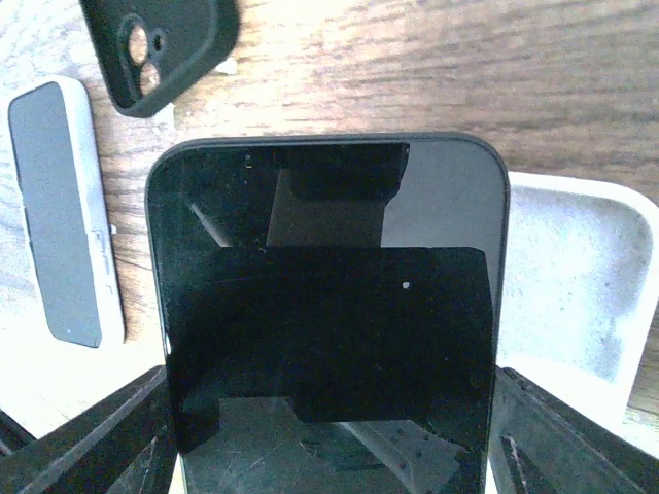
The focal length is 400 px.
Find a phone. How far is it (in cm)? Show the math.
Location: (48, 113)
Endpoints: (43, 80), (84, 345)
Apparent span = √((84 - 43)² + (345 - 80)²) = 268 px
Real span ≈ 14.8 cm
Distance = focal length · real span / apparent span = 400 · 14.8 / 268 = 22.1 cm
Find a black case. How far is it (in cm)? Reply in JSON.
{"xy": [196, 31], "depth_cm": 15.5}
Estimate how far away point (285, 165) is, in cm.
8.0
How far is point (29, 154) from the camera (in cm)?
23.2
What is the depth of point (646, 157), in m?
0.091
